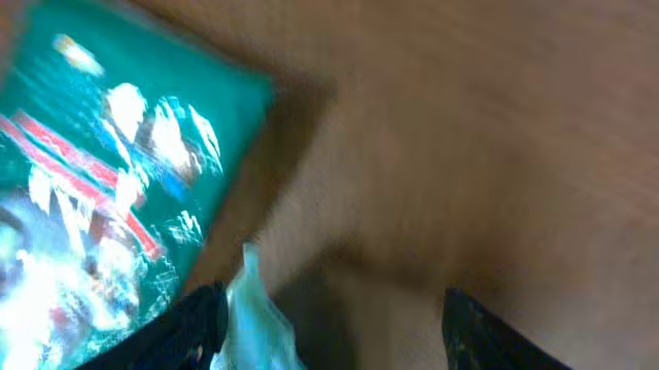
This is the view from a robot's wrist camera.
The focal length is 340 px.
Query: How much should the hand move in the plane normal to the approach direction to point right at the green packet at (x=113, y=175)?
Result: 8.0 cm to the left, then 2.2 cm up
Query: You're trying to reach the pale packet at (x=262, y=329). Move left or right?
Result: Left
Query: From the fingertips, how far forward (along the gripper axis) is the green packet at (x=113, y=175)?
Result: 4.2 cm
